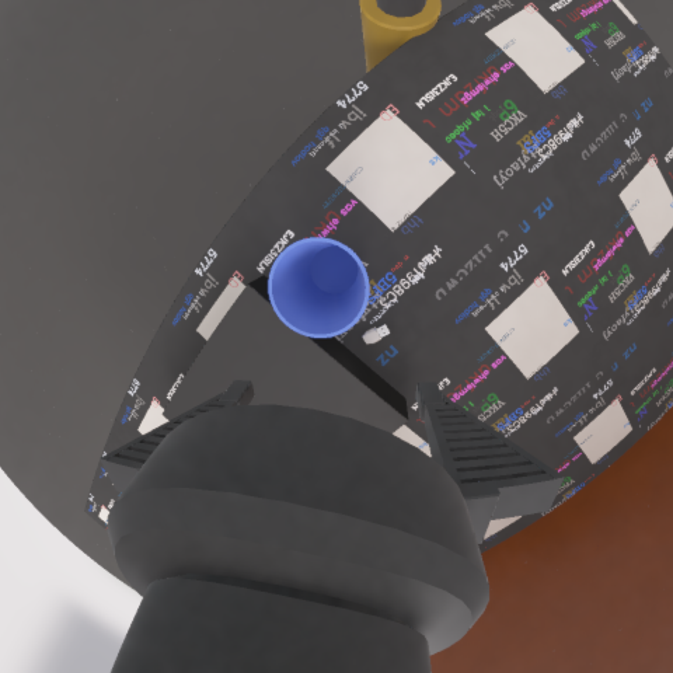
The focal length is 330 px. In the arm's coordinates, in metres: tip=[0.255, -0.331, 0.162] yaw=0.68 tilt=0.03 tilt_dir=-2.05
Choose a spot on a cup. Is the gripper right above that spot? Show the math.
Cup: pixel (318, 288)
Where the gripper would land: (356, 302)
Gap right in the picture ≈ -0.046 m
Gap up in the picture ≈ -0.001 m
Picture right, in the arm's axes = (cos(yaw), sin(yaw)) = (cos(0.68), sin(0.68)) = (0.778, 0.629)
Picture up, in the arm's axes = (-sin(yaw), cos(yaw)) = (-0.629, 0.778)
Move = gap right × picture right + gap up × picture up = -0.046 × (0.778, 0.629) + (-0.001) × (-0.629, 0.778) = (-0.035, -0.030) m
Goal = tip + move = (0.255, -0.331) + (-0.035, -0.030) = (0.220, -0.361) m
Length of the move = √((-0.035)² + (-0.030)²) = 0.046 m
Lined up (within 0.02 m)? 0.046 ≥ 0.02, so no
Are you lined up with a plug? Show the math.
Plug: pixel (376, 334)
Where the gripper would land: (356, 302)
Gap right in the picture ≈ 0.018 m
Gap up in the picture ≈ -0.053 m
Picture right, in the arm's axes = (cos(yaw), sin(yaw)) = (cos(0.68), sin(0.68)) = (0.778, 0.629)
Picture up, in the arm's axes = (-sin(yaw), cos(yaw)) = (-0.629, 0.778)
Move = gap right × picture right + gap up × picture up = 0.018 × (0.778, 0.629) + (-0.053) × (-0.629, 0.778) = (0.047, -0.030) m
Goal = tip + move = (0.255, -0.331) + (0.047, -0.030) = (0.302, -0.361) m
Length of the move = √(0.047² + (-0.030)²) = 0.056 m
Lined up (within 0.02 m)? 0.056 ≥ 0.02, so no
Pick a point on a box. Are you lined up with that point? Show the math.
Box: pixel (285, 368)
Where the gripper would land: (356, 302)
Gap right in the picture ≈ -0.078 m
Gap up in the picture ≈ -0.078 m
Picture right, in the arm's axes = (cos(yaw), sin(yaw)) = (cos(0.68), sin(0.68)) = (0.778, 0.629)
Picture up, in the arm's axes = (-sin(yaw), cos(yaw)) = (-0.629, 0.778)
Move = gap right × picture right + gap up × picture up = -0.078 × (0.778, 0.629) + (-0.078) × (-0.629, 0.778) = (-0.012, -0.110) m
Goal = tip + move = (0.255, -0.331) + (-0.012, -0.110) = (0.243, -0.441) m
Length of the move = √((-0.012)² + (-0.110)²) = 0.111 m
Lined up (within 0.02 m)? 0.111 ≥ 0.02, so no
